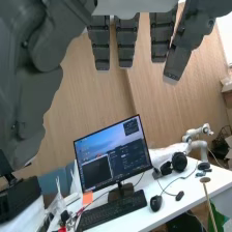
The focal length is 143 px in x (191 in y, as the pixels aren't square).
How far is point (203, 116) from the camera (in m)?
2.895
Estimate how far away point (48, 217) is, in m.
1.213
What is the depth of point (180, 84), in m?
2.869
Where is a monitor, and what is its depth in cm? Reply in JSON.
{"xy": [113, 154], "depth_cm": 107.4}
